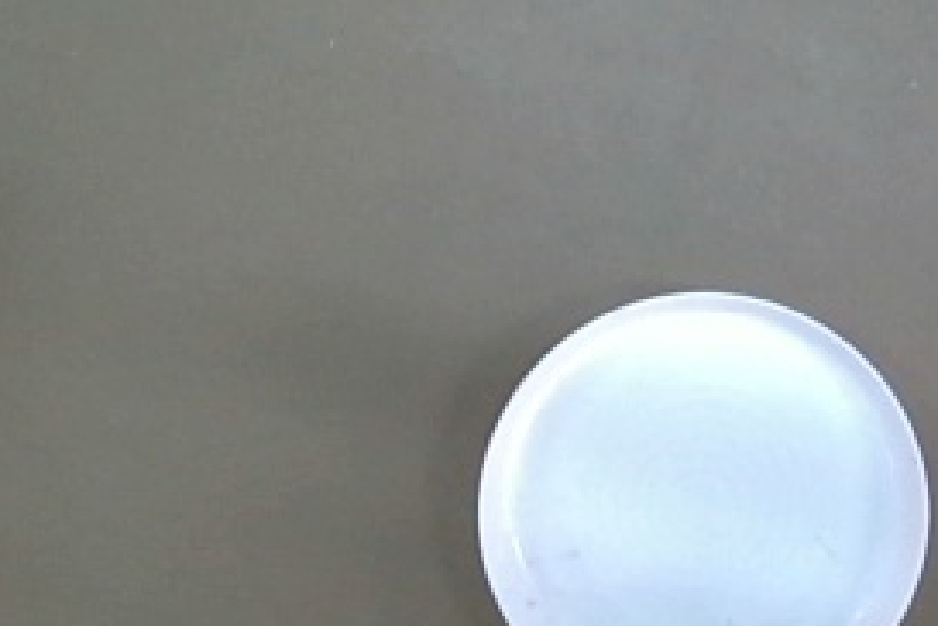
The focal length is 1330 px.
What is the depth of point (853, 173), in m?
0.550
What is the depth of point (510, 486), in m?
0.553
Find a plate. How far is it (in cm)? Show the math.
Position in the image: (706, 503)
Edge pixels: (479, 514), (925, 514)
Apparent span = 925 − 479 = 446 px
Physical span ≈ 18.4 cm
Distance = focal length × physical span ÷ apparent span = 1330 × 18.4 ÷ 446 = 54.9 cm
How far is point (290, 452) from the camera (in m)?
0.564
